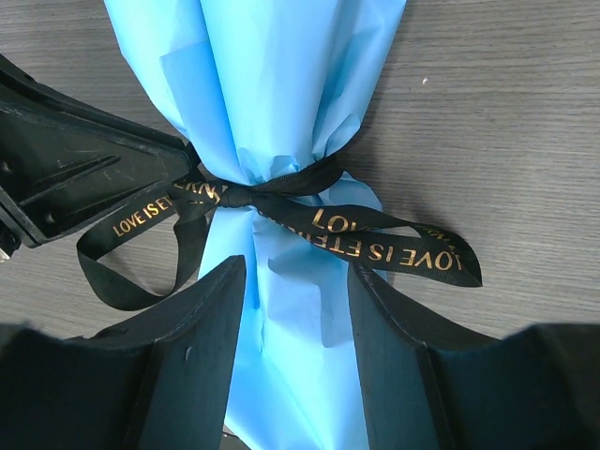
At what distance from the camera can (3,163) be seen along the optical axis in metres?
0.165

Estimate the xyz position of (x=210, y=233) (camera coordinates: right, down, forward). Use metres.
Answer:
(-0.052, 0.005, 0.210)

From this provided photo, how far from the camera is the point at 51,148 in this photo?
0.563ft

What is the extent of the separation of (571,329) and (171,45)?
6.98 inches

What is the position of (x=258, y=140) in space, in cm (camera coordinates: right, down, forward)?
(-2.0, -3.9, 17.2)

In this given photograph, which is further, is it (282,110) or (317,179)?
(317,179)

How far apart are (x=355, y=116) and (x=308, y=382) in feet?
0.470

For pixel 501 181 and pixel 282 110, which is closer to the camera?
pixel 282 110

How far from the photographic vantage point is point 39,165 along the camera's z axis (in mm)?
174

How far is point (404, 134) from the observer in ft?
0.715

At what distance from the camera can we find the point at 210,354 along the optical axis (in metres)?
0.096

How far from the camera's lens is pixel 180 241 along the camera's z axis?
10.88 inches

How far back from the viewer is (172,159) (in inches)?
7.90

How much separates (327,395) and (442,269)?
93 millimetres

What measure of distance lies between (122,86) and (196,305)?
0.235 meters

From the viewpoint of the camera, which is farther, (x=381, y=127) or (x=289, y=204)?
(x=381, y=127)

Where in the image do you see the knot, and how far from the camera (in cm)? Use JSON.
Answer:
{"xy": [234, 194], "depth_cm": 19.7}

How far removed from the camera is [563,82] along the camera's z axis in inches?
7.42
